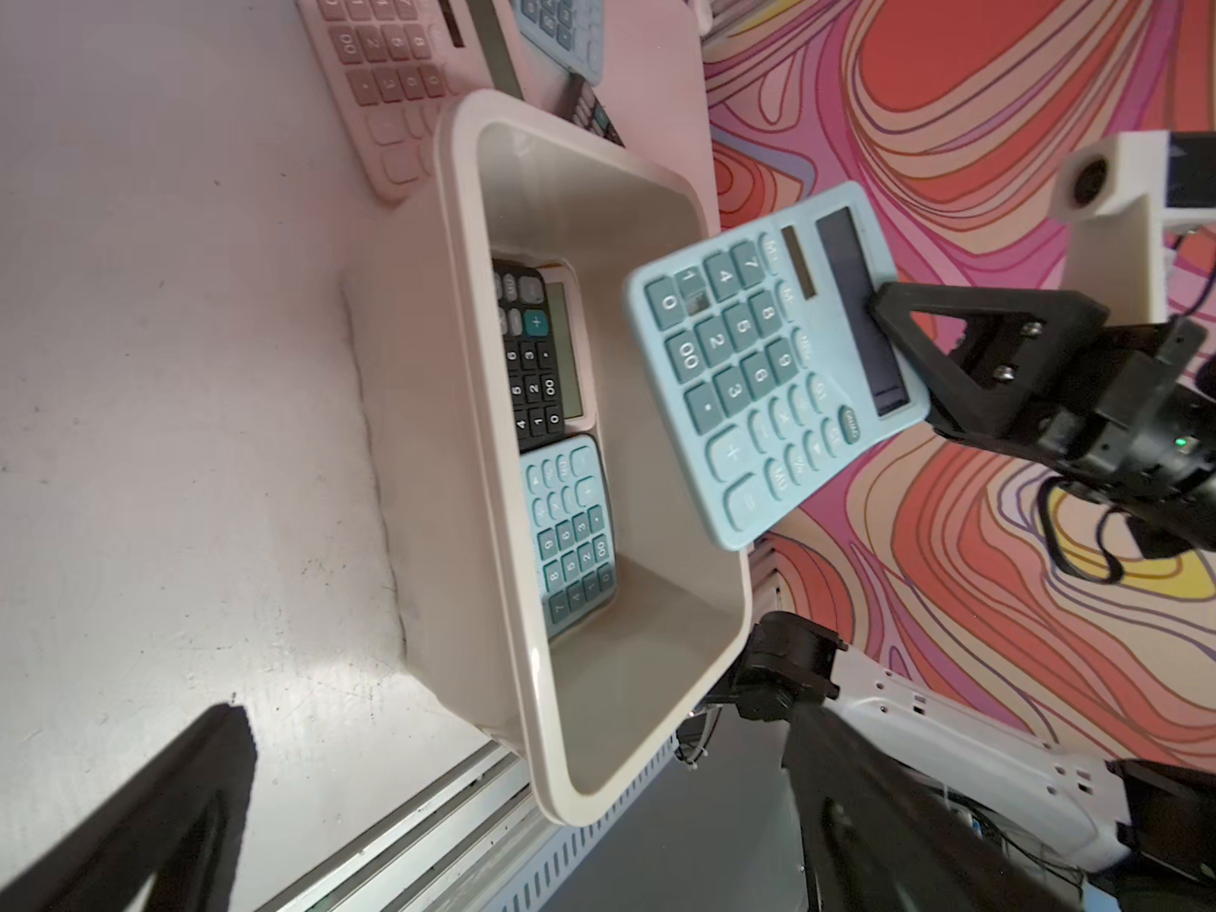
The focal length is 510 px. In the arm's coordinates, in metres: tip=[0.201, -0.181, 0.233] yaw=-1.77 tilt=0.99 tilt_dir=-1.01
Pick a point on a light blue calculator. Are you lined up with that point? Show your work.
Light blue calculator: at (785, 384)
Where the gripper would land if lowered vertically: (205, 610)
Gap right in the image ≈ 0.167 m
Gap up in the image ≈ 0.097 m
Image right, in the arm's axes = (cos(yaw), sin(yaw)) = (cos(-1.77), sin(-1.77)) = (-0.198, -0.980)
Image up, in the arm's axes = (-sin(yaw), cos(yaw)) = (0.980, -0.198)
Move = gap right · image right + gap up · image up = 0.167 · (-0.198, -0.980) + 0.097 · (0.980, -0.198) = (0.062, -0.183) m
Target = tip + move = (0.201, -0.181) + (0.062, -0.183) = (0.263, -0.364) m
Length of the move = √(0.062² + (-0.183)²) = 0.193 m
Lined up (within 0.02 m)? 0.193 ≥ 0.02, so no
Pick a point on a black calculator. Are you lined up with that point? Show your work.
Black calculator: at (532, 359)
Where the gripper would land if lowered vertically: (205, 610)
Gap right in the image ≈ 0.167 m
Gap up in the image ≈ 0.143 m
Image right, in the arm's axes = (cos(yaw), sin(yaw)) = (cos(-1.77), sin(-1.77)) = (-0.198, -0.980)
Image up, in the arm's axes = (-sin(yaw), cos(yaw)) = (0.980, -0.198)
Move = gap right · image right + gap up · image up = 0.167 · (-0.198, -0.980) + 0.143 · (0.980, -0.198) = (0.107, -0.192) m
Target = tip + move = (0.201, -0.181) + (0.107, -0.192) = (0.308, -0.373) m
Length of the move = √(0.107² + (-0.192)²) = 0.220 m
Lined up (within 0.02 m)? 0.220 ≥ 0.02, so no
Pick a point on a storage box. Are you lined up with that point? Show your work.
Storage box: at (582, 188)
Where the gripper would land if lowered vertically: (205, 610)
Gap right in the image ≈ 0.125 m
Gap up in the image ≈ 0.206 m
Image right, in the arm's axes = (cos(yaw), sin(yaw)) = (cos(-1.77), sin(-1.77)) = (-0.198, -0.980)
Image up, in the arm's axes = (-sin(yaw), cos(yaw)) = (0.980, -0.198)
Move = gap right · image right + gap up · image up = 0.125 · (-0.198, -0.980) + 0.206 · (0.980, -0.198) = (0.177, -0.163) m
Target = tip + move = (0.201, -0.181) + (0.177, -0.163) = (0.378, -0.344) m
Length of the move = √(0.177² + (-0.163)²) = 0.241 m
Lined up (within 0.02 m)? 0.241 ≥ 0.02, so no
